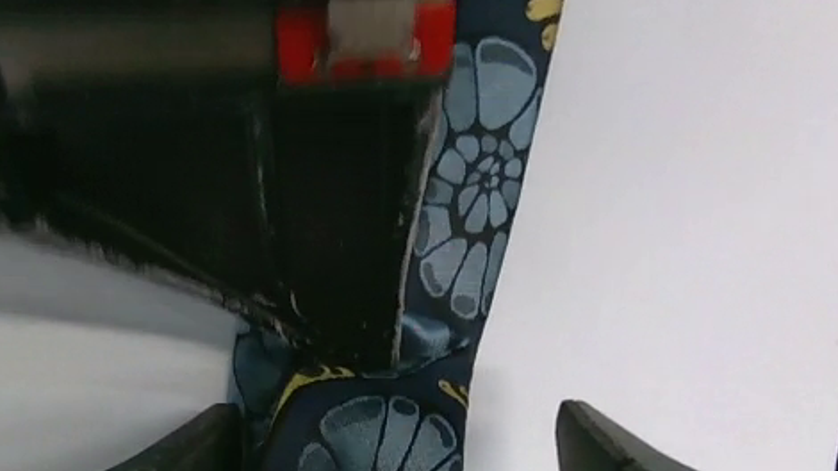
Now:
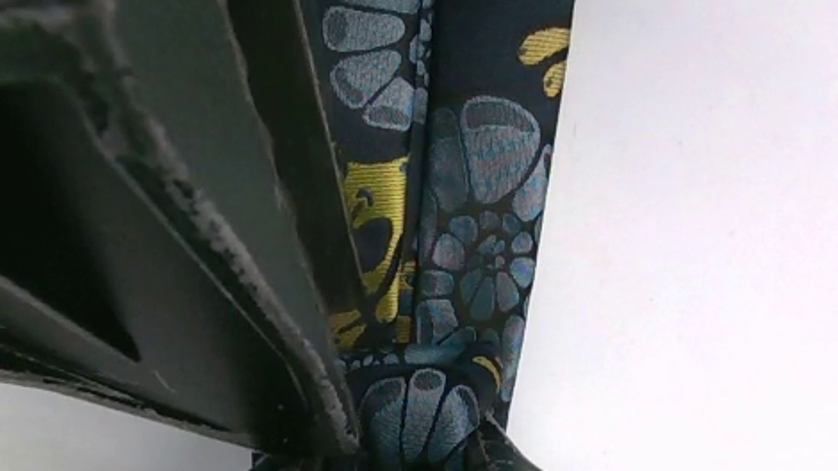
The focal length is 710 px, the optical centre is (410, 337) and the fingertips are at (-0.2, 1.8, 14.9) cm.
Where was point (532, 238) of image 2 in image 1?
[521, 165]
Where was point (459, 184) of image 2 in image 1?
[468, 109]
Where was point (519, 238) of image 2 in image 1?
[511, 163]
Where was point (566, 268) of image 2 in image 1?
[543, 207]
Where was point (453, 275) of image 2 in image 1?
[453, 187]
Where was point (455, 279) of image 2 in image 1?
[455, 191]
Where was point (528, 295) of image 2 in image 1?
[513, 216]
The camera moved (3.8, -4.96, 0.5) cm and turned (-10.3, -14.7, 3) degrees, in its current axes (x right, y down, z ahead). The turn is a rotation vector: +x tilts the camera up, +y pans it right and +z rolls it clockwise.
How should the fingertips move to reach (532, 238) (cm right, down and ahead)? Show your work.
Match in image 1: (521, 165)
Lens distortion: small
Corrected for the turn = (521, 165) rotated by (10.3, 14.7, -3) degrees = (721, -11)
Parallax in y = -11 - 238 = -249 px
Pixels from centre = -11 - 337 = -348 px
Depth = (focal length * move down - pixels from centre * move ahead) / parallax = (710 * (-4.96) - (-348) * 0.5) / (-249) = (-3521.6 - (-174)) / (-249) = -3347.6 / (-249) = 13.4 cm
Right of the camera = (x - centre x) * depth / focal length = (532 - 410) * 13.4 / 710 = 2.3 cm
Down from the camera = (y - centre y) * depth / focal length = (238 - 337) * 13.4 / 710 = -1.9 cm
Offset = (right, down, depth) - fingertips = (2.3, -1.9, 13.4) - (-0.2, 1.8, 14.9) = (2.5, -3.7, -1.5) cm
Would closing now pinch that exact spot? no
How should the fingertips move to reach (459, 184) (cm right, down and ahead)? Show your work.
Match in image 1: (468, 109)
Lens distortion: small
Corrected for the turn = (468, 109) rotated by (10.3, 14.7, -3) degrees = (655, -69)
Parallax in y = -69 - 184 = -253 px
Pixels from centre = -69 - 337 = -406 px
Depth = (focal length * move down - pixels from centre * move ahead) / parallax = (710 * (-4.96) - (-406) * 0.5) / (-253) = (-3521.6 - (-203)) / (-253) = -3318.6 / (-253) = 13.1 cm
Right of the camera = (x - centre x) * depth / focal length = (459 - 410) * 13.1 / 710 = 0.9 cm
Down from the camera = (y - centre y) * depth / focal length = (184 - 337) * 13.1 / 710 = -2.8 cm
Offset = (right, down, depth) - fingertips = (0.9, -2.8, 13.1) - (-0.2, 1.8, 14.9) = (1.1, -4.6, -1.8) cm
Would closing now pinch that exact spot? no
